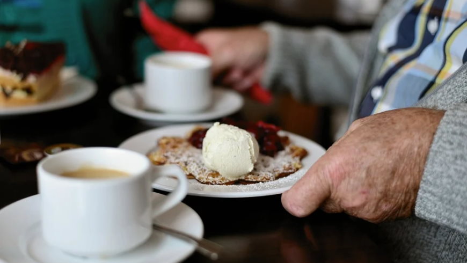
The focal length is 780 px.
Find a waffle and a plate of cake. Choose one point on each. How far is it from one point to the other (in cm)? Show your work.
Waffle: at (211, 177), depth ≈ 72.6 cm
Plate of cake: at (228, 158), depth ≈ 72.4 cm
Difference across the image ≈ 2.4 cm
Depth difference = 72.6 - 72.4 = 0.2 cm
Distance = sqrt(difference across the image^2 + depth difference^2) = sqrt(2.4^2 + 0.2^2) = 2.4 cm
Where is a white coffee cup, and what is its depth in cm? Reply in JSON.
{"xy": [101, 201], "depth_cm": 57.8}
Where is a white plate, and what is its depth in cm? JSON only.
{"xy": [223, 191], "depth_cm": 68.9}
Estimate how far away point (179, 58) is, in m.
1.041
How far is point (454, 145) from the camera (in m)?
0.620
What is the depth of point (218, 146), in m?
0.731
